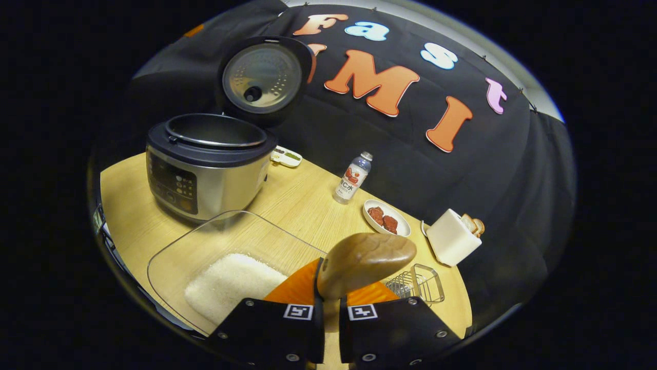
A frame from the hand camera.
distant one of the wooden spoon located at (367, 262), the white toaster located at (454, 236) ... white toaster
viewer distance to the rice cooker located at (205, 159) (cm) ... 14.8
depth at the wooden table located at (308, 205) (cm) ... 43.5
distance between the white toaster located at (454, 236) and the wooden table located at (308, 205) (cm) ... 48.4
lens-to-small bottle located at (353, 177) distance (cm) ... 48.3
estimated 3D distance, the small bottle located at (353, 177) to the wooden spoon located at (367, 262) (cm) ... 42.8
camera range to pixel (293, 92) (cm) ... 24.6
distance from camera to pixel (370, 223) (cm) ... 46.1
